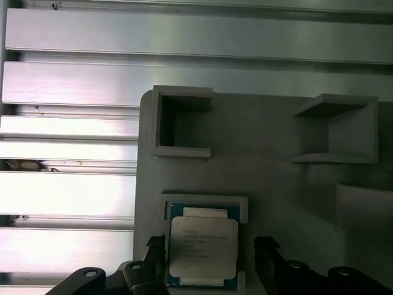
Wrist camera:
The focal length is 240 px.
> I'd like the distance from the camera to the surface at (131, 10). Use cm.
About 17.9 centimeters from the camera.
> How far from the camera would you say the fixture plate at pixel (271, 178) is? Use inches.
6.7 inches, roughly.
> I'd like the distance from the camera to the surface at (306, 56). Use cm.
The surface at (306, 56) sits about 18.1 centimeters away.
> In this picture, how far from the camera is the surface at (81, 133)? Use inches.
The surface at (81, 133) sits about 6.9 inches away.
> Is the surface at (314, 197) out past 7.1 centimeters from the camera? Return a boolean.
True
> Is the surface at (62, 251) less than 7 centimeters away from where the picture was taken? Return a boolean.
False
